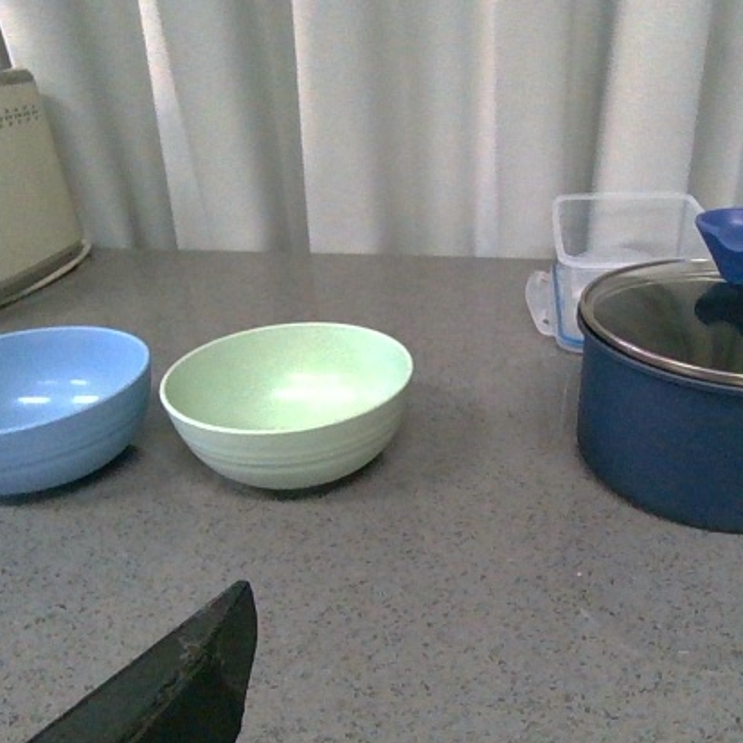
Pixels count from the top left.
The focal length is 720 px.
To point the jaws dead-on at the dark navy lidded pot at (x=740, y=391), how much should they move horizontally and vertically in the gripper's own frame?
right: 10.5 cm, down: 6.7 cm

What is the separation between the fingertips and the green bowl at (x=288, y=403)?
~37.3 cm

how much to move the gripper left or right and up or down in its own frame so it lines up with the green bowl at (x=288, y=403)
left: 12.7 cm, down: 13.5 cm

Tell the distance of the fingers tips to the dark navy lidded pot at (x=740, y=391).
~23.8 cm

